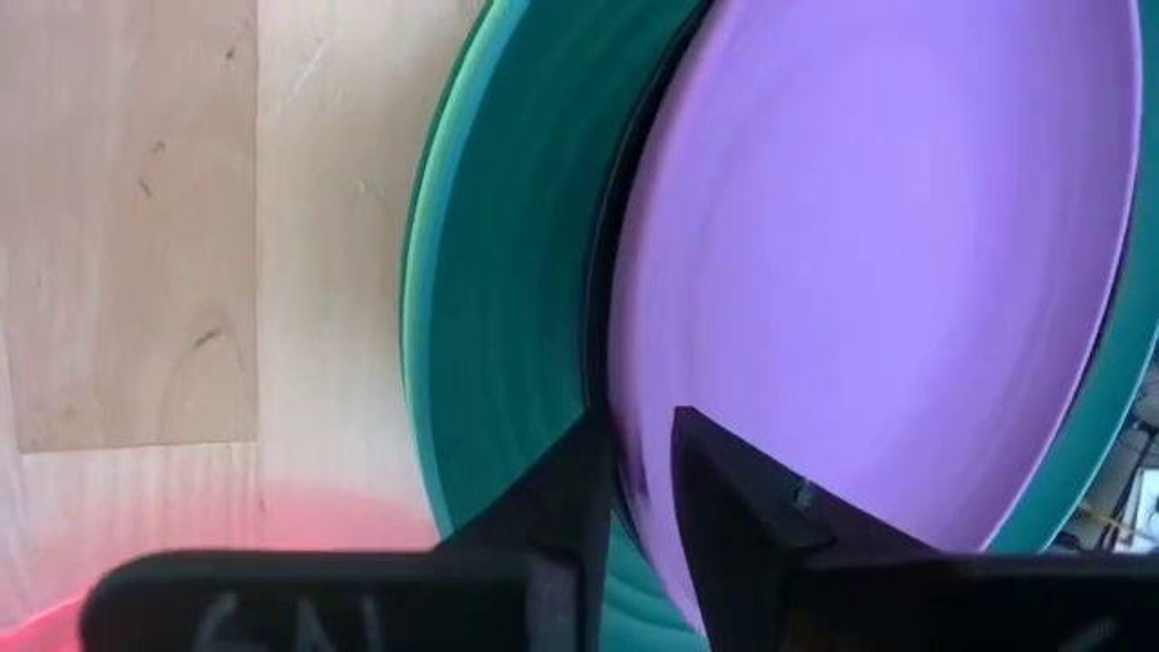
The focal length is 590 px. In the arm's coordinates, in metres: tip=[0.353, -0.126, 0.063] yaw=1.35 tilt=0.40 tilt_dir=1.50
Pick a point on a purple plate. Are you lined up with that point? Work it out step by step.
Purple plate: at (871, 245)
Going straight down, the gripper lands at: (589, 384)
Error right in the picture ≈ 0.094 m
Error up in the picture ≈ 0.024 m
Picture right, in the arm's axes = (cos(yaw), sin(yaw)) = (cos(1.35), sin(1.35)) = (0.219, 0.976)
Picture up, in the arm's axes = (-sin(yaw), cos(yaw)) = (-0.976, 0.219)
Move = error right · picture right + error up · picture up = 0.094 · (0.219, 0.976) + 0.024 · (-0.976, 0.219) = (-0.003, 0.097) m
New position = tip + move = (0.353, -0.126) + (-0.003, 0.097) = (0.350, -0.029) m
Length of the move = √((-0.003)² + 0.097²) = 0.097 m
Lined up (within 0.02 m)? 0.097 ≥ 0.02, so no
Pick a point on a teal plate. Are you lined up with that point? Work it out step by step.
Teal plate: at (1116, 368)
Going straight down, the gripper lands at: (589, 384)
Error right in the picture ≈ 0.200 m
Error up in the picture ≈ -0.023 m, ignoring height (the point only appears above the landing spot because of the viewpoint)
Picture right, in the arm's axes = (cos(yaw), sin(yaw)) = (cos(1.35), sin(1.35)) = (0.219, 0.976)
Picture up, in the arm's axes = (-sin(yaw), cos(yaw)) = (-0.976, 0.219)
Move = error right · picture right + error up · picture up = 0.200 · (0.219, 0.976) + (-0.023) · (-0.976, 0.219) = (0.066, 0.190) m
New position = tip + move = (0.353, -0.126) + (0.066, 0.190) = (0.419, 0.064) m
Length of the move = √(0.066² + 0.190²) = 0.201 m
Lined up (within 0.02 m)? 0.201 ≥ 0.02, so no
